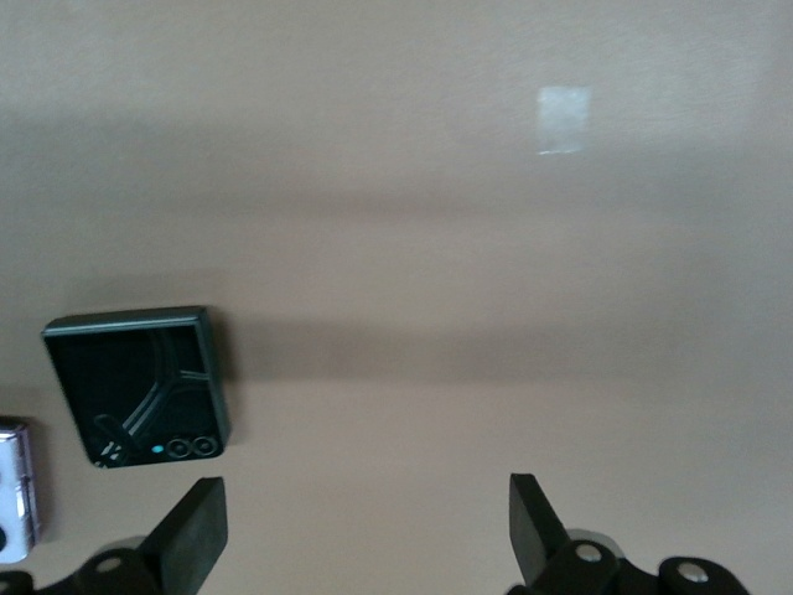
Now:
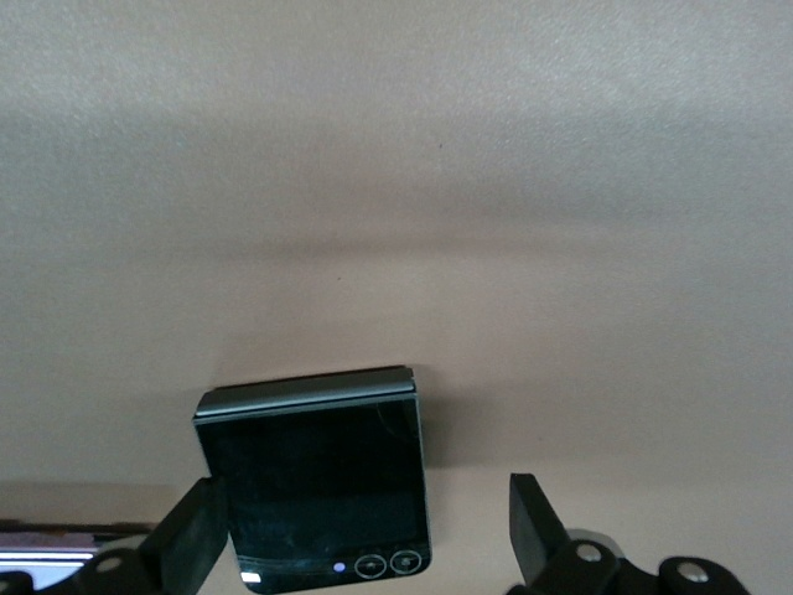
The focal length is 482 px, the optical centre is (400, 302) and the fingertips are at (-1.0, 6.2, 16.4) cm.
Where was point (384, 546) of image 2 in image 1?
[188, 433]
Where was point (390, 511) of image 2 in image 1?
[189, 408]
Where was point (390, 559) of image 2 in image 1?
[192, 443]
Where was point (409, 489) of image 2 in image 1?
[201, 391]
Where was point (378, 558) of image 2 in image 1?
[183, 442]
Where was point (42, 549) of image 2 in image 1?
out of view
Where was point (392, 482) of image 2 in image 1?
[187, 385]
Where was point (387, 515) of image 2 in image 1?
[187, 410]
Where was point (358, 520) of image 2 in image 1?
[167, 413]
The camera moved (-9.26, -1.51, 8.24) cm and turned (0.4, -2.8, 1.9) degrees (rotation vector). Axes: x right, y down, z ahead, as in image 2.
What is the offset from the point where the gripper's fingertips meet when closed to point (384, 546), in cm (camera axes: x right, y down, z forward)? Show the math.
In image 1: (188, 433)
Lens distortion: small
Corrected for the turn = (188, 433) rotated by (-0.4, 2.8, -1.9) degrees = (220, 440)
Disparity in x = 220 - 384 = -164 px
Pixels from centre = 220 - 400 = -180 px
Depth = (focal length · move right - pixels from centre · move ahead) / disparity = (482 · (-9.26) - (-180) · 8.24) / (-164) = (-4463.32 - (-1483.2)) / (-164) = -2980.12 / (-164) = 18.2 cm
Right of the camera = (x - centre x) · depth / focal length = (384 - 400) · 18.2 / 482 = -0.6 cm
Down from the camera = (y - centre y) · depth / focal length = (546 - 302) · 18.2 / 482 = 9.2 cm
From the fingertips = (right, down, depth) - fingertips = (-0.6, 9.2, 18.2) - (-1.0, 6.2, 16.4) = (0.4, 3.0, 1.8) cm
Would the fingertips close on that exact spot? no
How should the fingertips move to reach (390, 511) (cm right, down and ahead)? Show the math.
In image 1: (189, 408)
Lens distortion: small
Corrected for the turn = (189, 408) rotated by (-0.4, 2.8, -1.9) degrees = (220, 416)
Disparity in x = 220 - 390 = -170 px
Pixels from centre = 220 - 400 = -180 px
Depth = (focal length · move right - pixels from centre · move ahead) / disparity = (482 · (-9.26) - (-180) · 8.24) / (-170) = (-4463.32 - (-1483.2)) / (-170) = -2980.12 / (-170) = 17.5 cm
Right of the camera = (x - centre x) · depth / focal length = (390 - 400) · 17.5 / 482 = -0.4 cm
Down from the camera = (y - centre y) · depth / focal length = (511 - 302) · 17.5 / 482 = 7.6 cm
From the fingertips = (right, down, depth) - fingertips = (-0.4, 7.6, 17.5) - (-1.0, 6.2, 16.4) = (0.6, 1.4, 1.1) cm
Would the fingertips close on that exact spot? maybe
